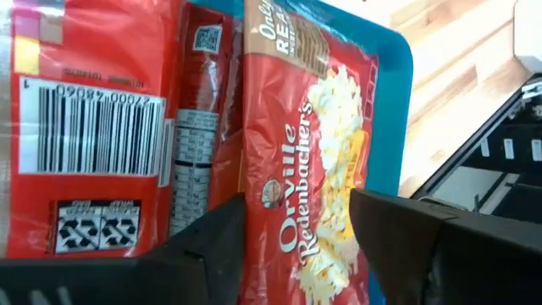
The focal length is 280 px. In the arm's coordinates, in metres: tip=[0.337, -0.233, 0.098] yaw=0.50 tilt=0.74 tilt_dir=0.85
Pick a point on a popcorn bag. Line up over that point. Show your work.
Popcorn bag: pixel (309, 161)
Spot straight below the gripper: (298, 203)
Offset right in the image ≈ 0.006 m
Offset up in the image ≈ 0.016 m
Image right, in the arm's axes = (cos(yaw), sin(yaw)) = (cos(0.50), sin(0.50)) = (0.878, 0.479)
Image up, in the arm's axes = (-sin(yaw), cos(yaw)) = (-0.479, 0.878)
Move = offset right * image right + offset up * image up = 0.006 * (0.878, 0.479) + 0.016 * (-0.479, 0.878) = (-0.002, 0.017) m
Target = tip + move = (0.337, -0.233) + (-0.002, 0.017) = (0.335, -0.216) m
Distance to move = sqrt((-0.002)^2 + 0.017^2) = 0.017 m
Lined up to begin with (within 0.02 m)? 0.017 < 0.02, so yes
